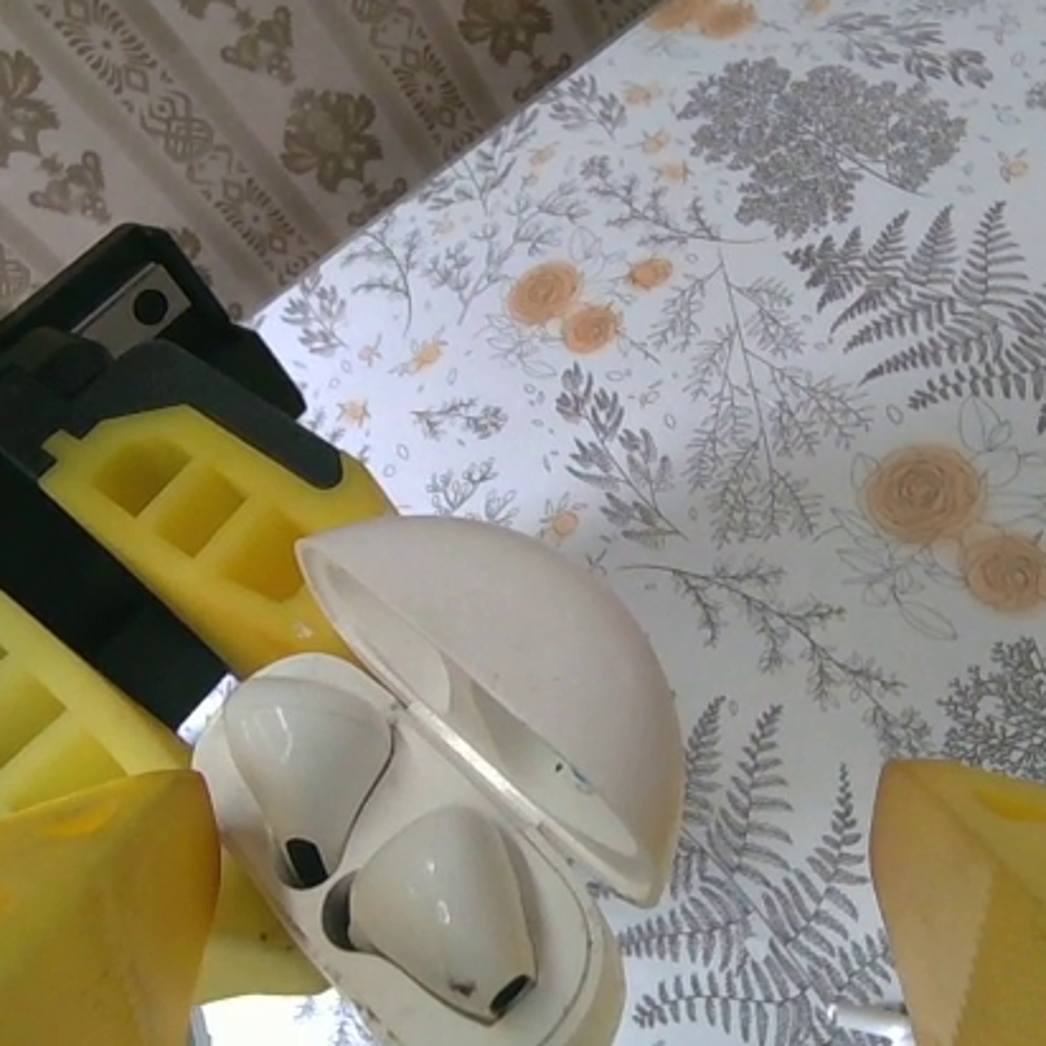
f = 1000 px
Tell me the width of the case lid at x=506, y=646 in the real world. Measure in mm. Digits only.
21
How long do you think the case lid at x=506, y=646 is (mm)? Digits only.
38
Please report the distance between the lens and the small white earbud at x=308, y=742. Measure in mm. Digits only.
92
